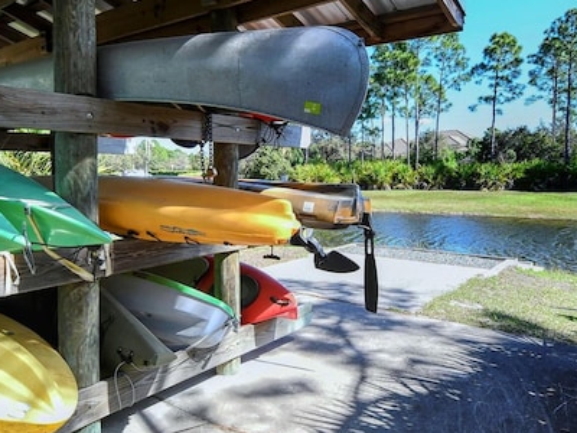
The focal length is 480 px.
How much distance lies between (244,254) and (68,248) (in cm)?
542

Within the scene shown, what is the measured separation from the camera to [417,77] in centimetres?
3213

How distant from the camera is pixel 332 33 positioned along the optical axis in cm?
214

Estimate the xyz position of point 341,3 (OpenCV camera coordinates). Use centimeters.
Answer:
(38, -154, 337)

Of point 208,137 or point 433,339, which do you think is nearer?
point 208,137

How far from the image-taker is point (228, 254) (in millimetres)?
3277

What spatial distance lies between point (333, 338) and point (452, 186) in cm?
2358

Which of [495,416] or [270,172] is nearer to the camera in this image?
[495,416]

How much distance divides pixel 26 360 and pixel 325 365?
202cm

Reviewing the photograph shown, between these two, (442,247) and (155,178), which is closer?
(155,178)

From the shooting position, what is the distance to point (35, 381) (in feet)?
6.82

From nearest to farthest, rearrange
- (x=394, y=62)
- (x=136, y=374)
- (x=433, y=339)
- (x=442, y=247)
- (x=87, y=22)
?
(x=87, y=22)
(x=136, y=374)
(x=433, y=339)
(x=442, y=247)
(x=394, y=62)

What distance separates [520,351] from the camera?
3740 mm

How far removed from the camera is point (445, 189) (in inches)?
1022

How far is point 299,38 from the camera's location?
2.16 meters

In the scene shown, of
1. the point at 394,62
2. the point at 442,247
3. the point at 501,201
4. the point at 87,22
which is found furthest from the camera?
the point at 394,62

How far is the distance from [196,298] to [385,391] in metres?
1.33

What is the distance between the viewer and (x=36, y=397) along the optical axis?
202 centimetres

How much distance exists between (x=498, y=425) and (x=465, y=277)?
3641mm

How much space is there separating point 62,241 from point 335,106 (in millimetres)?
1272

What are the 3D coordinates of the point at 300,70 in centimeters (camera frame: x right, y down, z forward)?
(5, -65, 210)

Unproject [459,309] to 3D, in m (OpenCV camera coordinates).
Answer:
(1.66, 0.89, 4.79)

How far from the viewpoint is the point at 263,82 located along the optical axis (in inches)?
85.2
